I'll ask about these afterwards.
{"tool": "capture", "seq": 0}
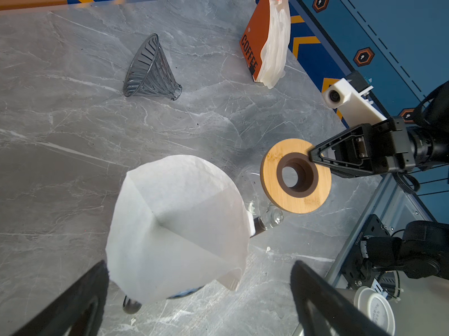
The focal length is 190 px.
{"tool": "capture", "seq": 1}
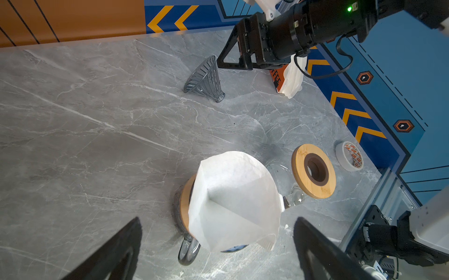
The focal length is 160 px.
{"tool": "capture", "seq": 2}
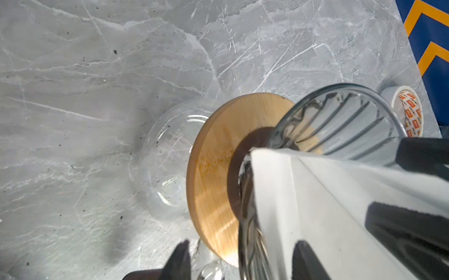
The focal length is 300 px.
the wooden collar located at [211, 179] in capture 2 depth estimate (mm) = 170
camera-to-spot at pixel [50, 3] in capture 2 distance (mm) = 230
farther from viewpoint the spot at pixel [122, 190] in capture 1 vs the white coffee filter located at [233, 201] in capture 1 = spot at pixel [122, 190] in capture 1
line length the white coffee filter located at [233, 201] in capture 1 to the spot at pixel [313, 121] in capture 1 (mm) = 474
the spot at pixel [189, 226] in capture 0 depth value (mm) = 192
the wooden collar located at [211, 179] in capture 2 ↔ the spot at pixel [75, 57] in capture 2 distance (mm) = 158
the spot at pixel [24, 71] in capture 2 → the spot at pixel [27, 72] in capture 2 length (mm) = 2
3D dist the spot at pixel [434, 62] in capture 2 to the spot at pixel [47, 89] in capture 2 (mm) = 631
